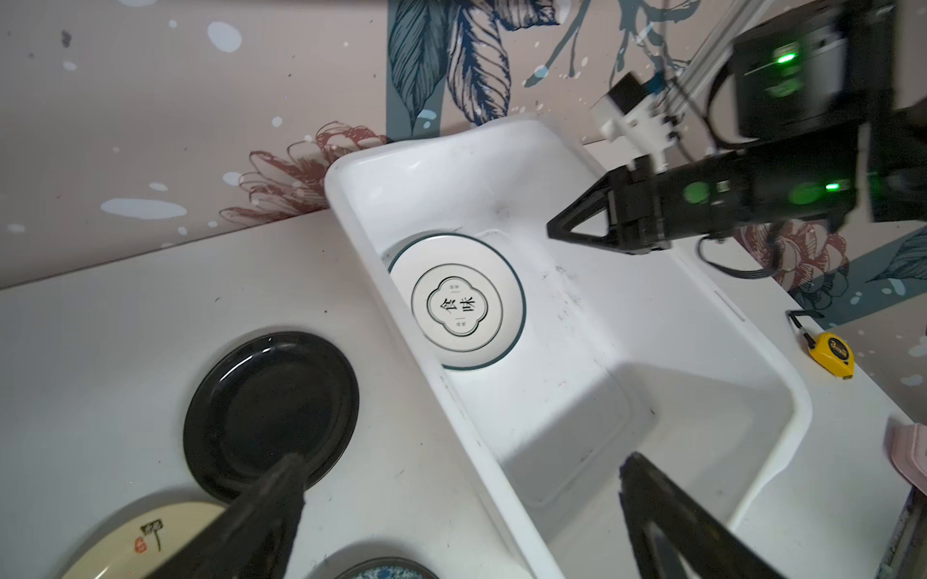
> Estimate the left/right move needed to align the gripper with the black plate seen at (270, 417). Answer in mm. Format: JSON Count left as positive.
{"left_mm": 186}
> Give me the depth of the black plate. Answer in mm. Format: JSON
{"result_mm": 322}
